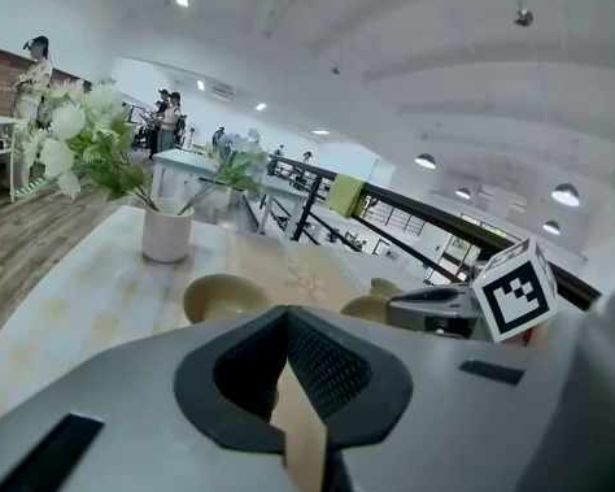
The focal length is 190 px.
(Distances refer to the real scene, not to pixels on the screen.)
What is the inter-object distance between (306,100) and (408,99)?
230.7cm

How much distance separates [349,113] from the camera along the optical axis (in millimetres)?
3729

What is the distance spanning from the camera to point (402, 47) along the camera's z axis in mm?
2121

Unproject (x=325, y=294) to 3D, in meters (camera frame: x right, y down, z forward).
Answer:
(0.037, 0.101, 0.415)

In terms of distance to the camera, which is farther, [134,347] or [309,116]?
[309,116]

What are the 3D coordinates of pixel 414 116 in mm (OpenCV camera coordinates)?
(2737, -3045, 3919)

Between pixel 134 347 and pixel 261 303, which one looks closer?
pixel 134 347

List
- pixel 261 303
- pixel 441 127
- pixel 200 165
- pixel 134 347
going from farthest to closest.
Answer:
pixel 441 127 → pixel 200 165 → pixel 261 303 → pixel 134 347

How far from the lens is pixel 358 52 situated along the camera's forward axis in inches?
100.22

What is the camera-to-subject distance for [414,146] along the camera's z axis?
461.3 cm

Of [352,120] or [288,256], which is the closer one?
[288,256]

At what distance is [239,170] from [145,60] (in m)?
4.41

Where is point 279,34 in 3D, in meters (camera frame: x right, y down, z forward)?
(-0.388, -3.873, 2.338)

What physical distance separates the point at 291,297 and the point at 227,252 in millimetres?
167

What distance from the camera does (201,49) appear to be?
2.12 metres

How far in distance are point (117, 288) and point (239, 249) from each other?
0.857 feet

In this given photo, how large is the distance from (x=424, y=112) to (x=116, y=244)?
551.6 cm

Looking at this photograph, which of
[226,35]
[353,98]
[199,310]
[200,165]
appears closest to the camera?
[199,310]

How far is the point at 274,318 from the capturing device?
95mm

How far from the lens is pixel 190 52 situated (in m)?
2.07

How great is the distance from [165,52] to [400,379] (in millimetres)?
4617

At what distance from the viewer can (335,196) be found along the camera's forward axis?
1.39 meters

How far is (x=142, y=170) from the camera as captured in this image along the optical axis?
19.9cm
